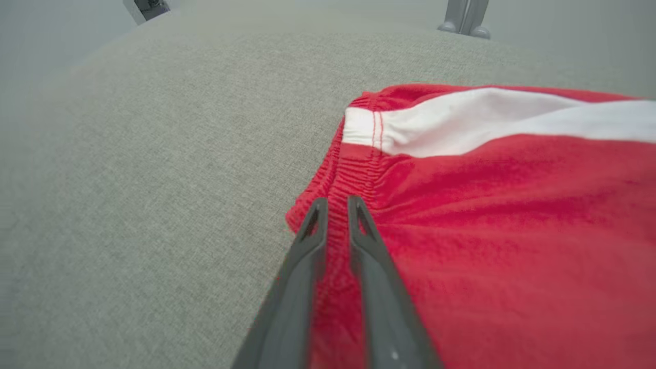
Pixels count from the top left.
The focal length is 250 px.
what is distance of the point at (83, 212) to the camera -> 17.6cm
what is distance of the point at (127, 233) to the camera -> 16.0cm
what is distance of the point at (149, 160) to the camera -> 19.1cm
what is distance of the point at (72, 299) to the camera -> 14.5cm
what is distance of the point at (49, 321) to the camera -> 14.1cm
